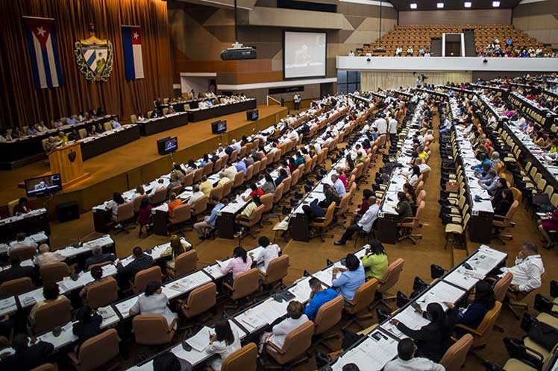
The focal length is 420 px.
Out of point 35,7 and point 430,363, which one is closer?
point 430,363

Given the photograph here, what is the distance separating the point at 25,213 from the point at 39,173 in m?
4.26

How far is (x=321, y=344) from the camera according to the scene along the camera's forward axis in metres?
6.14

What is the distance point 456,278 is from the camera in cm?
637

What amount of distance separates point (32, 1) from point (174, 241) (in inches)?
593

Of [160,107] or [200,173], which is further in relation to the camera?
[160,107]

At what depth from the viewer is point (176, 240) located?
25.5 ft

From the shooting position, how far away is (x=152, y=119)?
2036 centimetres

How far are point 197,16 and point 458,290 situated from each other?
2754 centimetres

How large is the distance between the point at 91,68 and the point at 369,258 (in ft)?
61.9

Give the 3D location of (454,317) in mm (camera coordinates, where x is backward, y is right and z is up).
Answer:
(-5312, 2203, -1660)

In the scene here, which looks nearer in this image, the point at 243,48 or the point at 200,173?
the point at 200,173

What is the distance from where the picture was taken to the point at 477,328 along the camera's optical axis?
5.40 m

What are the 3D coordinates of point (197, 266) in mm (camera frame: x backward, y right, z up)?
(-9039, -1743, -1727)

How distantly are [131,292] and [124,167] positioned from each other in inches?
309

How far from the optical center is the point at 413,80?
36.4 metres

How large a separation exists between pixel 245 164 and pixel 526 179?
822 centimetres

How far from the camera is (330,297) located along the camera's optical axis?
5836mm

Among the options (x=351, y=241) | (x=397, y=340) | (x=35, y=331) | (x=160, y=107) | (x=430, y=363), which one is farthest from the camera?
(x=160, y=107)

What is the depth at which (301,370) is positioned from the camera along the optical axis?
5688 millimetres

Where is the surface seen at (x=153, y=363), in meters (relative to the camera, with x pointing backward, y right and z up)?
(-4.70, -1.39, -1.97)

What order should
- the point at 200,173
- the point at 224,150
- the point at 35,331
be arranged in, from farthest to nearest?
the point at 224,150
the point at 200,173
the point at 35,331

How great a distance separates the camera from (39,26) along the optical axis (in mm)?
17594
